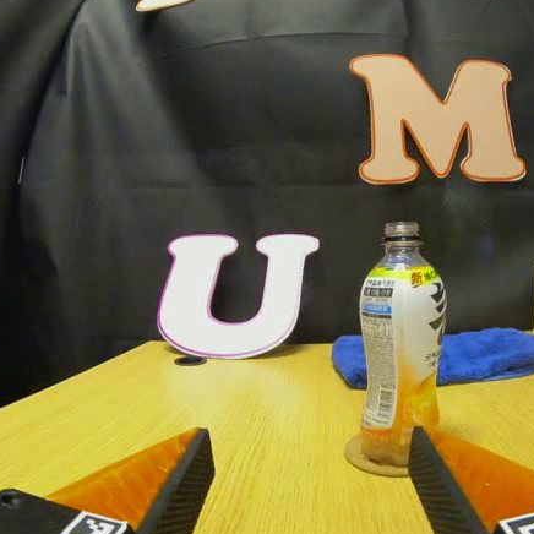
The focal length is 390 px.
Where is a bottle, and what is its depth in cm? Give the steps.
Pixel: (403, 301)
Opposite edges: (364, 344), (441, 344)
Size in the image = 441 - 364 = 77 px
Physical size ≈ 5.4 cm
Depth = focal length * physical size / size in the image = 390 * 5.4 / 77 = 27.4 cm
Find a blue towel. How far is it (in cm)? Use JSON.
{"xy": [495, 353], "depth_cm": 49.4}
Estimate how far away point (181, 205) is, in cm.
75.3
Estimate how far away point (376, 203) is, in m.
0.764
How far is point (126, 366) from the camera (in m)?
0.559
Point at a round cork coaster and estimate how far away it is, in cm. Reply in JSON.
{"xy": [359, 461], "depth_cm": 27.1}
